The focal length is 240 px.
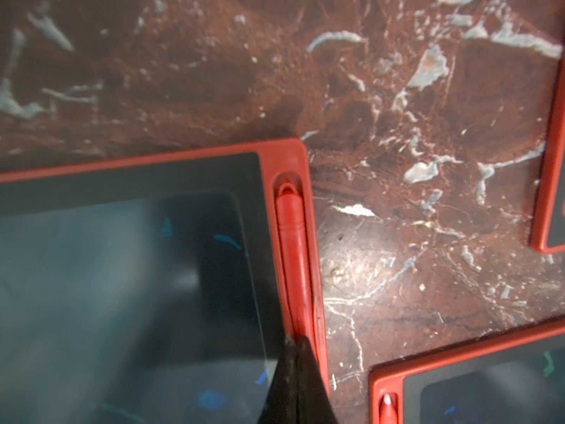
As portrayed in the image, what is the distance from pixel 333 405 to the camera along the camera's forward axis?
0.12 m

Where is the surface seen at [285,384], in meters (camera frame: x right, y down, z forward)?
(0.001, 0.047, 0.070)

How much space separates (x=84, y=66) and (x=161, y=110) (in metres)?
0.02

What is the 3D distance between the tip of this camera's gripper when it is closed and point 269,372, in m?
0.02

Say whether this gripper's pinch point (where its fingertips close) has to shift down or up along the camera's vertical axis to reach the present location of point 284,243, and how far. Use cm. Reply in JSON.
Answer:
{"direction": "up", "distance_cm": 4.0}

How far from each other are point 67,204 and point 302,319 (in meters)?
0.09

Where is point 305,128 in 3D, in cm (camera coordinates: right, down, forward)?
(0.8, -2.6, 7.7)

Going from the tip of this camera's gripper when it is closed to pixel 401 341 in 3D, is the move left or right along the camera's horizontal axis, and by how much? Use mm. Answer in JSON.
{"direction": "right", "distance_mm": 50}

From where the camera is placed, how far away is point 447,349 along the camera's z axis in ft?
0.37

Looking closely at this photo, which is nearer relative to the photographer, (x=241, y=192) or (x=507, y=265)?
(x=241, y=192)

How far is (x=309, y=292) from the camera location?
89 millimetres

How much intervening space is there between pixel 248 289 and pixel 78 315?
0.06m

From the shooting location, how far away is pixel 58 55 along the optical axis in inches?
2.62

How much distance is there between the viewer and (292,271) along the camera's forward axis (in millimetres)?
86

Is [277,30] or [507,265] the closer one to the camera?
[277,30]

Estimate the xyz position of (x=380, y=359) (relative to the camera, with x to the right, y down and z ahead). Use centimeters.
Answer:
(4.6, 6.5, 10.9)

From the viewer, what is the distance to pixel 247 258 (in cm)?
8.5

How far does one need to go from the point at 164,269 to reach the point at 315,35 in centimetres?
8.5

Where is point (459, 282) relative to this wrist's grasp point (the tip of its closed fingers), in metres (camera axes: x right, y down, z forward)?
(0.073, -0.021, 0.005)

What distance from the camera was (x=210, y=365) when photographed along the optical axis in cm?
9.7

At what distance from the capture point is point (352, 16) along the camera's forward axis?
0.07 meters

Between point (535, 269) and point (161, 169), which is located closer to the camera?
point (161, 169)

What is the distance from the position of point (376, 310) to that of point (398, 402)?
5.1cm

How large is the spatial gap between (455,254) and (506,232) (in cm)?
2.3

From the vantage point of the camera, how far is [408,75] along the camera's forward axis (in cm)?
7.5
